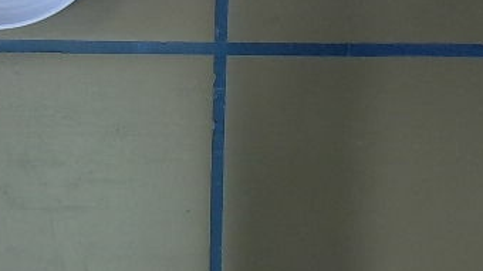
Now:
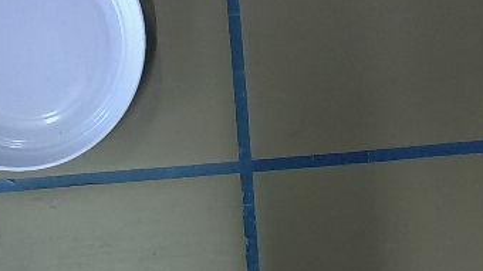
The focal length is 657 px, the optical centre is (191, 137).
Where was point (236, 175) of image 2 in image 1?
[210, 56]
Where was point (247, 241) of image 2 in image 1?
[214, 126]
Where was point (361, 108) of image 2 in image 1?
out of view
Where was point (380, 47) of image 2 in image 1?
out of view
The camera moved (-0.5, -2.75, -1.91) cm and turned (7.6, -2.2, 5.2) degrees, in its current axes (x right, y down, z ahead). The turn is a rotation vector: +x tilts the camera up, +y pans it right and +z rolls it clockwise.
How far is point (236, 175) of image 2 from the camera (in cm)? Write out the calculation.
Same point in image 1: (210, 56)
Lens distortion: small
Without the rotation = (210, 56) rotated by (-7.6, 2.2, -5.2) degrees = (232, 141)
Disparity in y = 141 - 175 = -34 px
Pixels from centre = 141 - 137 = 4 px
Depth = (focal length * move down - pixels from centre * move ahead) / disparity = (657 * (-2.75) - 4 * (-1.91)) / (-34) = (-1806.75 - (-7.64)) / (-34) = -1799.11 / (-34) = 52.9 cm
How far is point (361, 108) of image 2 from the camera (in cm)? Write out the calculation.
Same point in image 1: out of view, so can't triangulate
Depth by eye ≈ 52.0 cm
